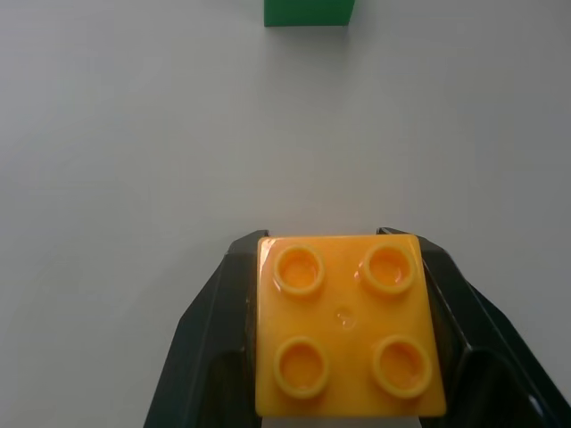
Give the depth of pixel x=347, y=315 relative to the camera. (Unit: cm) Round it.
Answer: Pixel x=347, y=315 sits about 7 cm away.
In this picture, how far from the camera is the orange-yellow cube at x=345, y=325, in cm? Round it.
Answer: 7 cm from the camera.
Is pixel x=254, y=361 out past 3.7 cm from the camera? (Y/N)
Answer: Y
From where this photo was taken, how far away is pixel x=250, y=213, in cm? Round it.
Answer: Roughly 11 cm.
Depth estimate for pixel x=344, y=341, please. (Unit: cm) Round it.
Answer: 6 cm.
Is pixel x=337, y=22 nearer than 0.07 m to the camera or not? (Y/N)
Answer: N
